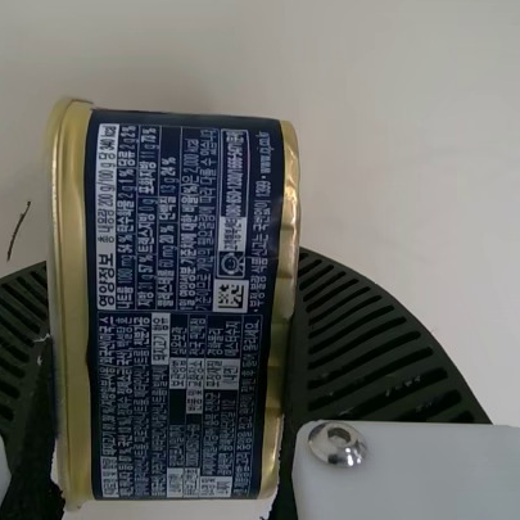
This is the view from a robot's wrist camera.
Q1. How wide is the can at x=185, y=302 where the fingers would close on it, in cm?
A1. I'd say 4.8 centimeters.

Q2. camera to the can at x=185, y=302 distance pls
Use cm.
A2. About 9.9 centimeters.

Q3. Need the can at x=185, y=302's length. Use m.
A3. About 0.082 meters.

